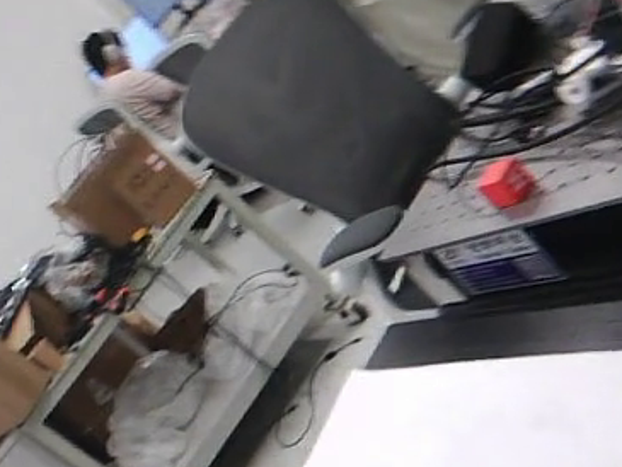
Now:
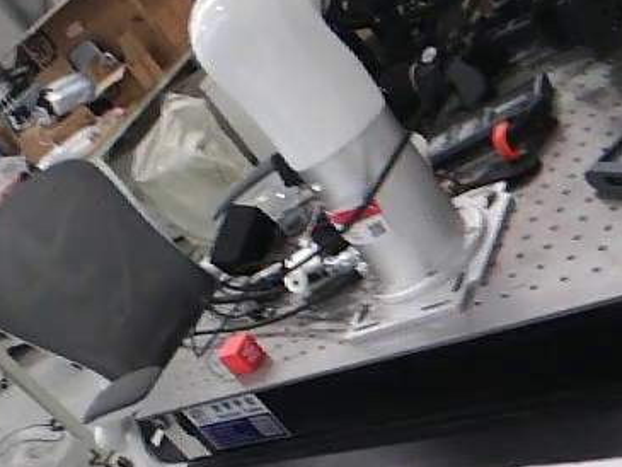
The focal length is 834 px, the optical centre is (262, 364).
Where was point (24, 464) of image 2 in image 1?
[262, 308]
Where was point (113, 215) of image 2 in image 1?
[344, 37]
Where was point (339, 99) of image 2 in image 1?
out of view
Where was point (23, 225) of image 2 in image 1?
[250, 58]
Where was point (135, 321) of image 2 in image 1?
[370, 155]
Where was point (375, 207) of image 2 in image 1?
out of view
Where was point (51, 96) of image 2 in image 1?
out of view
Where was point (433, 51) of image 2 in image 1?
out of view
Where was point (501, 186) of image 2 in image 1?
out of view
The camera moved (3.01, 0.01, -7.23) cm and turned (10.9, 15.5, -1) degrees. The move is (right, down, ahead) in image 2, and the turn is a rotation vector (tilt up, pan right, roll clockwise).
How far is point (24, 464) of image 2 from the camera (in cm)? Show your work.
Match in image 1: (262, 308)
Lens distortion: small
Corrected for the turn = (262, 308) rotated by (-10.9, -15.5, 1) degrees = (29, 467)
Disparity in x = 29 − 24 = 5 px, too small to triangulate
Depth by eye ≈ 273.8 cm
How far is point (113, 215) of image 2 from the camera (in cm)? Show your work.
Match in image 1: (344, 37)
Lens distortion: small
Corrected for the turn = (344, 37) rotated by (-10.9, -15.5, 1) degrees = (122, 207)
Disparity in x = 122 − 113 = 9 px, too small to triangulate
Depth by eye ≈ 183.4 cm
